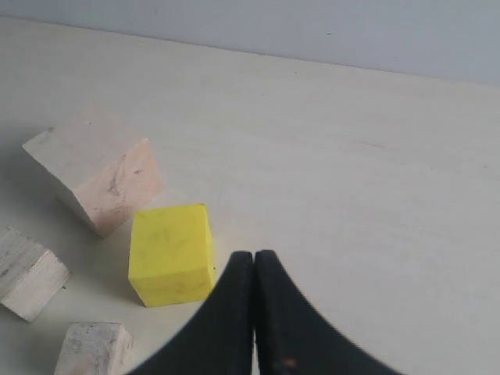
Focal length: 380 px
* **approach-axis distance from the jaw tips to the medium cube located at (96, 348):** 115 millimeters
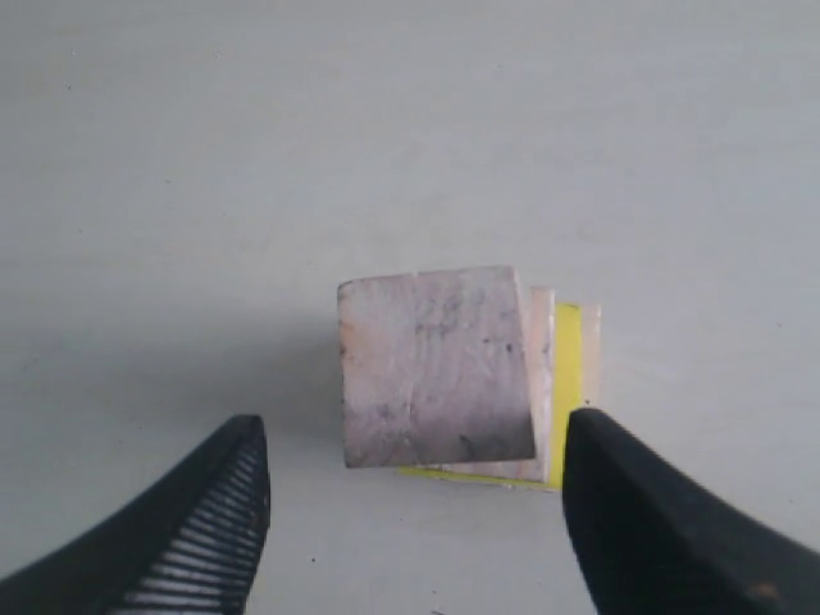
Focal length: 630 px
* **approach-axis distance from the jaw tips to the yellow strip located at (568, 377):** 86 millimeters
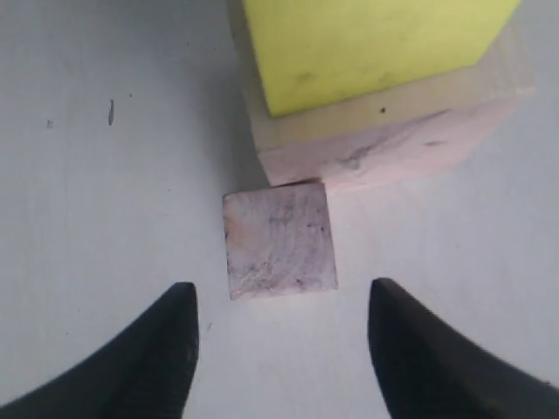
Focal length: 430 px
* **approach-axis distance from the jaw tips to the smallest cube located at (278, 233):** 39 millimeters
